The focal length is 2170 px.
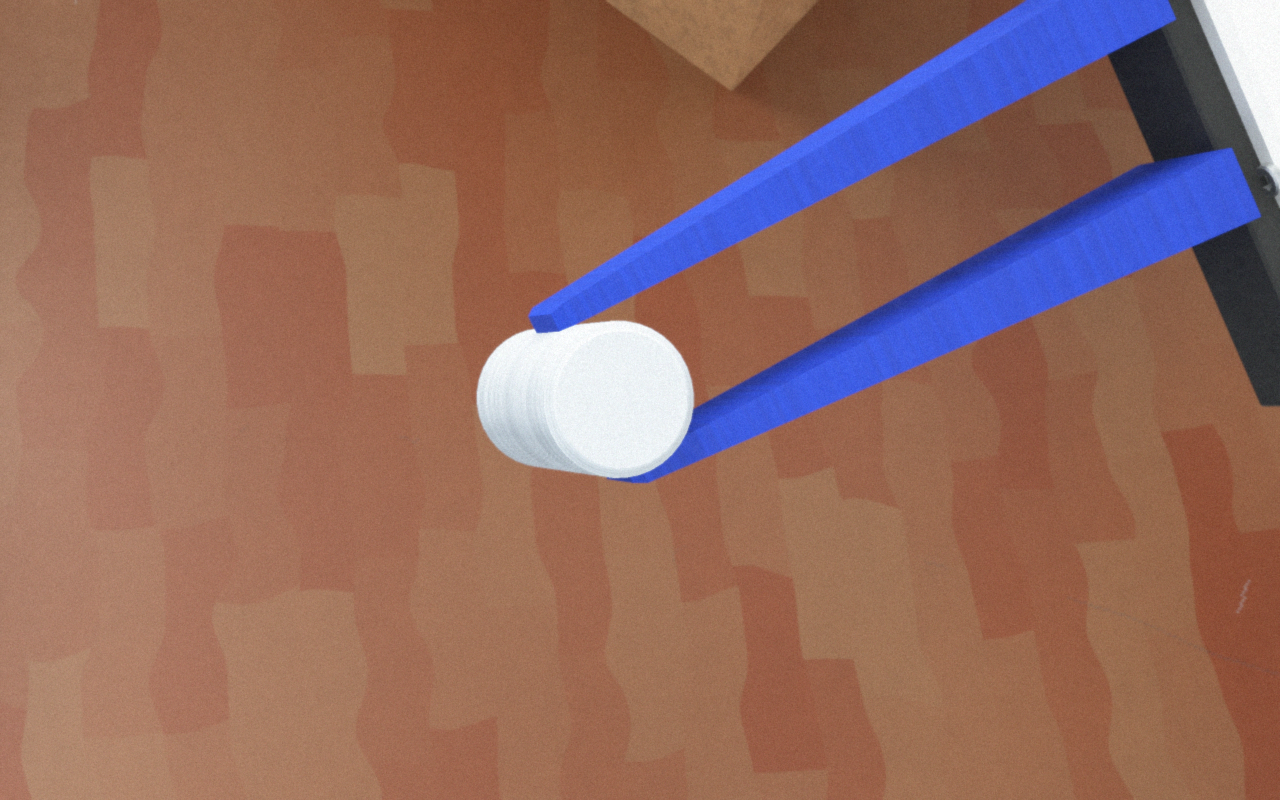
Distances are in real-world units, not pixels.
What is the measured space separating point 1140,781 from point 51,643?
0.228 metres

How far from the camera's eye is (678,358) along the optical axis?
274 mm

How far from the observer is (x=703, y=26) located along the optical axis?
513mm

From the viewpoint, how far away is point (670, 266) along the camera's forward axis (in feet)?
0.934

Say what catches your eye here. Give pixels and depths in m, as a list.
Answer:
- cylinder (587,399): 0.270 m

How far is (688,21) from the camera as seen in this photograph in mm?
515

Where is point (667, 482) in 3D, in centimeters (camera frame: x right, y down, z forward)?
(0.6, 1.8, 47.4)

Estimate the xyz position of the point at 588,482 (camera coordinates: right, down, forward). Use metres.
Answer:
(-0.011, 0.018, 0.471)

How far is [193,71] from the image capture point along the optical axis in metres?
0.502

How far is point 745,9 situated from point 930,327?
0.220 metres

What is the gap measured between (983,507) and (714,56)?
0.413ft

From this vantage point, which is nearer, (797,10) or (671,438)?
(671,438)

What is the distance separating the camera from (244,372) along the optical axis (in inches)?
18.50

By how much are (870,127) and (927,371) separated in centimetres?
21.1

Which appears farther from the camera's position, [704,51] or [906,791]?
[704,51]

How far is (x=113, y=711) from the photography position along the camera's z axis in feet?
1.417

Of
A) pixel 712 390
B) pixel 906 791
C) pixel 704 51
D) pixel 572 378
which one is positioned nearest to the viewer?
pixel 572 378

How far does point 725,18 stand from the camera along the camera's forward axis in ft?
1.657
